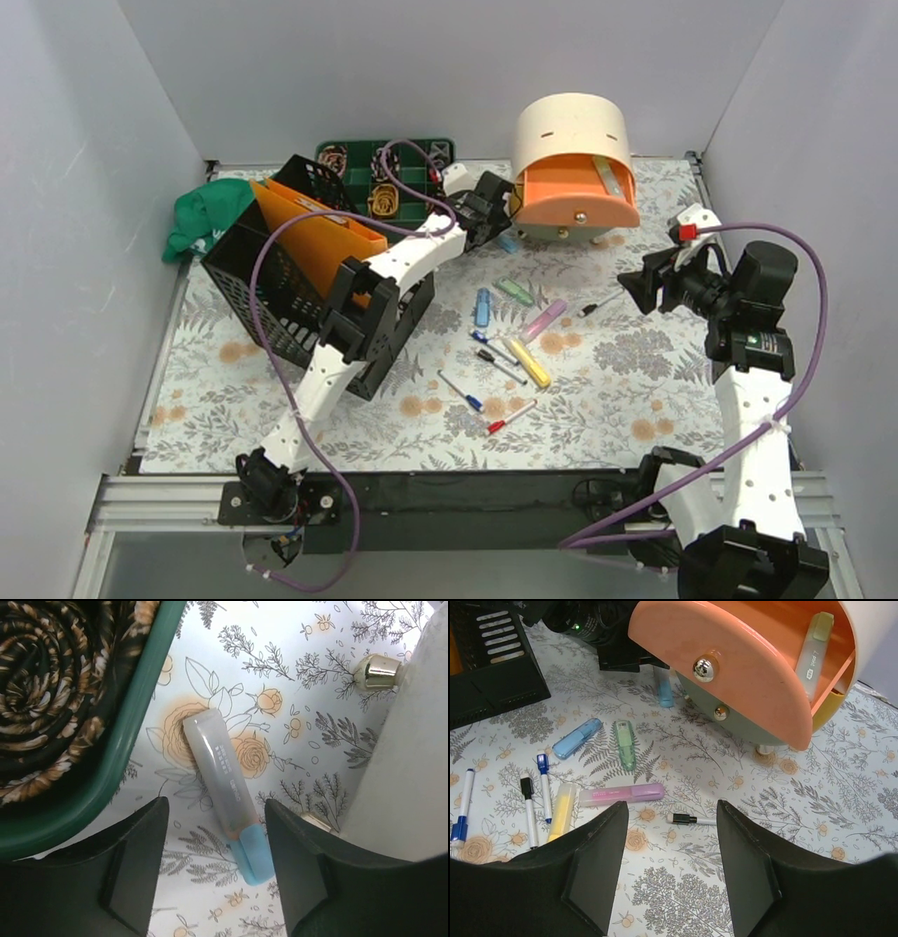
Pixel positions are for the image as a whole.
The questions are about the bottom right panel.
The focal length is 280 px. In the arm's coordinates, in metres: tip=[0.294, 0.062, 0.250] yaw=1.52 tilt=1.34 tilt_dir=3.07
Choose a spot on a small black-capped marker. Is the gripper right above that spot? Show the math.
Small black-capped marker: pixel (691, 819)
Going straight down, the gripper lands at: (660, 867)
Gap right in the image ≈ 0.041 m
Gap up in the image ≈ 0.061 m
Image right, in the arm's axes = (cos(yaw), sin(yaw)) = (cos(1.52), sin(1.52)) = (0.051, 0.999)
Image up, in the arm's axes = (-sin(yaw), cos(yaw)) = (-0.999, 0.051)
Move = gap right × image right + gap up × image up = 0.041 × (0.051, 0.999) + 0.061 × (-0.999, 0.051) = (-0.059, 0.044) m
New position = tip + move = (0.294, 0.062) + (-0.059, 0.044) = (0.235, 0.106) m
Distance to move = √((-0.059)² + 0.044²) = 0.074 m
Lined up (within 0.02 m)? 0.074 ≥ 0.02, so no
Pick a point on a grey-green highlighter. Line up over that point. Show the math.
Grey-green highlighter: pixel (817, 646)
Going straight down, the gripper lands at: (660, 867)
Gap right in the image ≈ 0.148 m
Gap up in the image ≈ 0.185 m
Image right, in the arm's axes = (cos(yaw), sin(yaw)) = (cos(1.52), sin(1.52)) = (0.051, 0.999)
Image up, in the arm's axes = (-sin(yaw), cos(yaw)) = (-0.999, 0.051)
Move = gap right × image right + gap up × image up = 0.148 × (0.051, 0.999) + 0.185 × (-0.999, 0.051) = (-0.177, 0.157) m
New position = tip + move = (0.294, 0.062) + (-0.177, 0.157) = (0.117, 0.219) m
Distance to move = √((-0.177)² + 0.157²) = 0.237 m
Lined up to begin with (within 0.02 m)? 0.237 ≥ 0.02, so no
